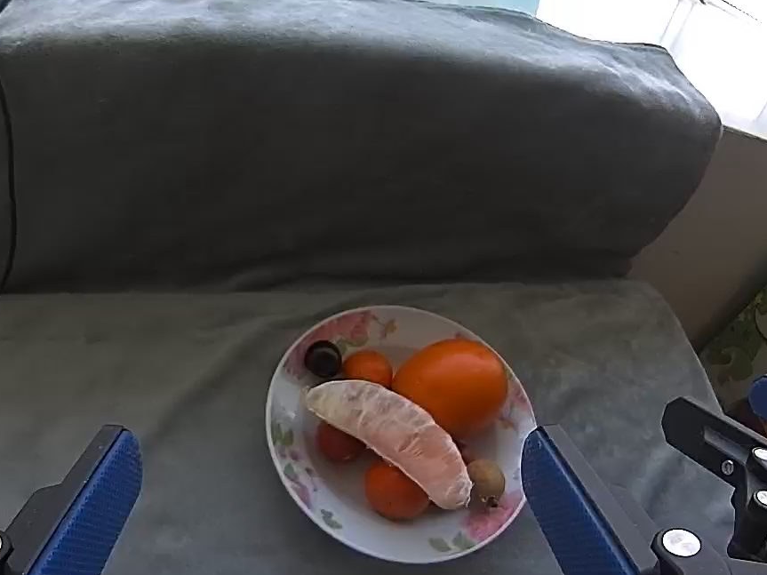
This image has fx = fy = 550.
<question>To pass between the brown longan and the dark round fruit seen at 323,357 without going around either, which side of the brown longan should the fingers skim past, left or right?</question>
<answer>left</answer>
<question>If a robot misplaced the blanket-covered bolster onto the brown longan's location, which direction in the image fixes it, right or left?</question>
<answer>left</answer>
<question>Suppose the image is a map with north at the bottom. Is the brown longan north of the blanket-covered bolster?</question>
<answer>yes</answer>
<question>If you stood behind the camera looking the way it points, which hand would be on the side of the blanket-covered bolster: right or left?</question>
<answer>left</answer>
